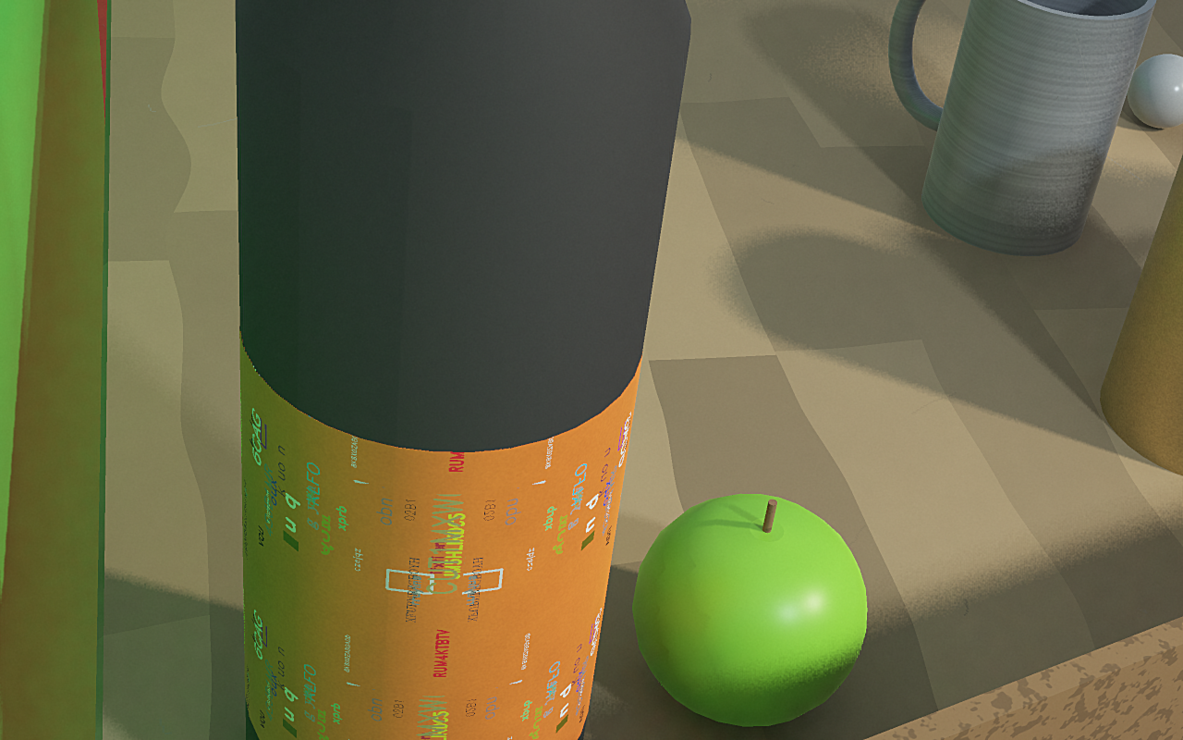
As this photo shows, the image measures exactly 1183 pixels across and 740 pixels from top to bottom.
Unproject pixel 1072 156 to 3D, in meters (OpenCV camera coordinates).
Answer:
(0.185, -0.082, 0.713)

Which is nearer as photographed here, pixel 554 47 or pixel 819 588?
pixel 554 47

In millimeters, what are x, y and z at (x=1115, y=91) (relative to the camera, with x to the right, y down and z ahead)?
(198, -106, 702)

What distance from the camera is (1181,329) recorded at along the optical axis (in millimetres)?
615

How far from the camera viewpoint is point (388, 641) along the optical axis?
405 millimetres

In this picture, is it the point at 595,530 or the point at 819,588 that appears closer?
the point at 595,530

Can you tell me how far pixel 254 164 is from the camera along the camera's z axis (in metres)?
0.355

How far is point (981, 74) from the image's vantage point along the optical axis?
2.321 feet

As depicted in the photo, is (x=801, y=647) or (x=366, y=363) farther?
(x=801, y=647)

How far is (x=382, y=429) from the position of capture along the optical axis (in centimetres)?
36.9

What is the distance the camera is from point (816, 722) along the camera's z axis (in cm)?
53.2

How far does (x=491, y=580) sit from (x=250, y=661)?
0.083 metres

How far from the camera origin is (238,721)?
1.675 feet

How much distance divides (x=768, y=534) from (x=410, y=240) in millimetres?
194

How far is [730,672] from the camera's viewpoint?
494 mm

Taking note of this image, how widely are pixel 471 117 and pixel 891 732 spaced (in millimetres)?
150

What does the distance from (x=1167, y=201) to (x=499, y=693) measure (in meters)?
0.320
